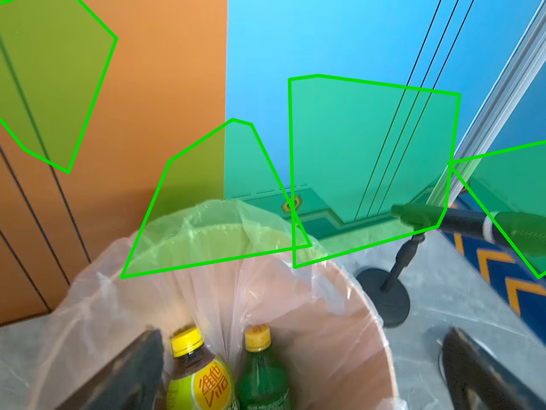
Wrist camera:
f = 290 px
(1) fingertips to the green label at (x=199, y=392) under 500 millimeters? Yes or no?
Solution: Yes
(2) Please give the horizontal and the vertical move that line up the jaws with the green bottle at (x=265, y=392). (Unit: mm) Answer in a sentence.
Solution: The end effector points straight at the green bottle at (x=265, y=392) after shifting 39 millimeters left and 250 millimeters down.
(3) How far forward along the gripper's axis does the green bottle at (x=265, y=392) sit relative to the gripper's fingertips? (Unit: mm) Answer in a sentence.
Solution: The gripper's remaining advance to be level with the green bottle at (x=265, y=392) is 126 millimeters.
